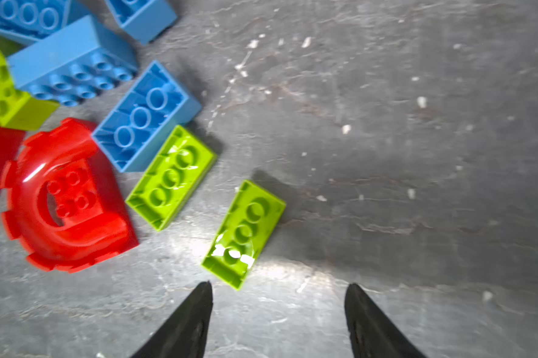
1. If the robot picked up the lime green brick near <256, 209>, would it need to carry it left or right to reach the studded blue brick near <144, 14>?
left
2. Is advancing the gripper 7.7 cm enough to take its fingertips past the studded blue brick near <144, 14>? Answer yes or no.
No
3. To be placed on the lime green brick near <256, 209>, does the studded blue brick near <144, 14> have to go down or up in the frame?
down
